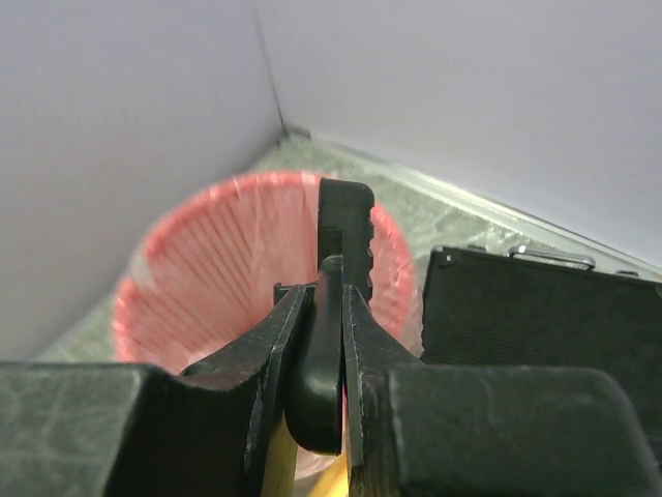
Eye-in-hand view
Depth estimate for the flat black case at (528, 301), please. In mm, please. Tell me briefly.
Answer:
About 485 mm from the camera.
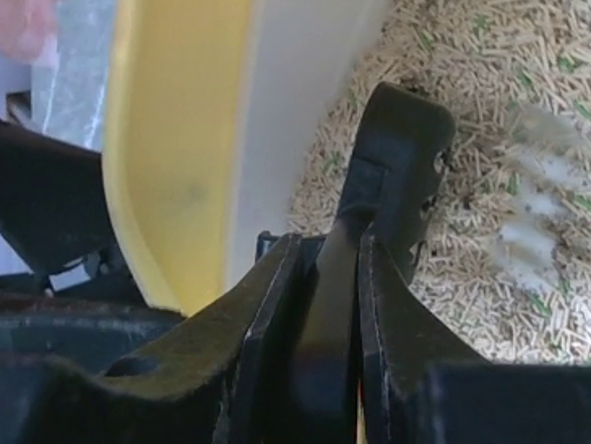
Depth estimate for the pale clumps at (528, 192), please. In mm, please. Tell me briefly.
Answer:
About 246 mm from the camera.
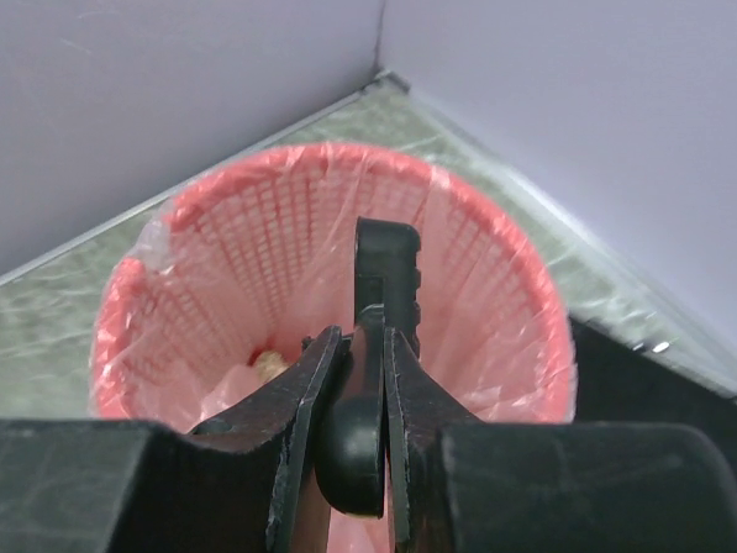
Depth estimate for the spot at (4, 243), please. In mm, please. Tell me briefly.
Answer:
About 495 mm from the camera.
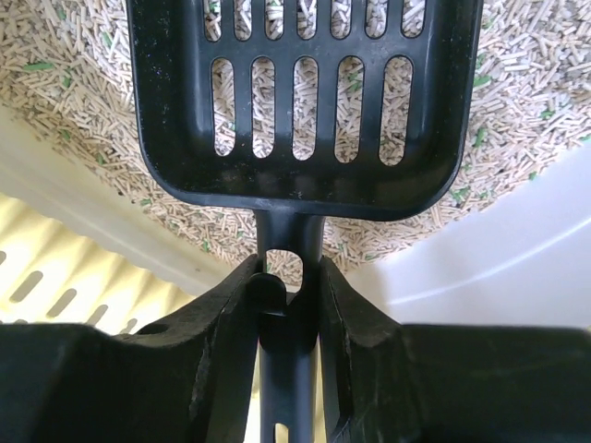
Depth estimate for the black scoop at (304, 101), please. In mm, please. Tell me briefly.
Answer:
About 133 mm from the camera.
